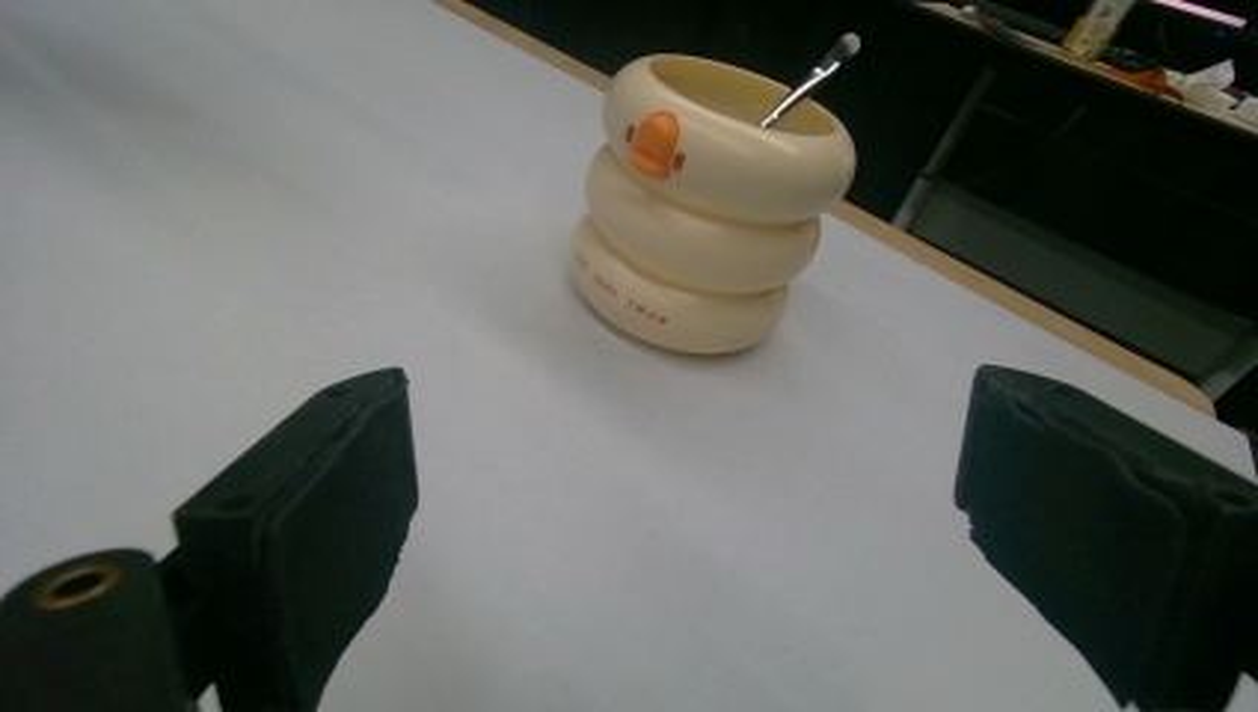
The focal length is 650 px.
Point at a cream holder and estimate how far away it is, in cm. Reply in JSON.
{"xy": [710, 185], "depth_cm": 22.5}
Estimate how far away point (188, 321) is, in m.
0.220
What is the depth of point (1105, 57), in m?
1.084
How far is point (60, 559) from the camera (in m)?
0.152
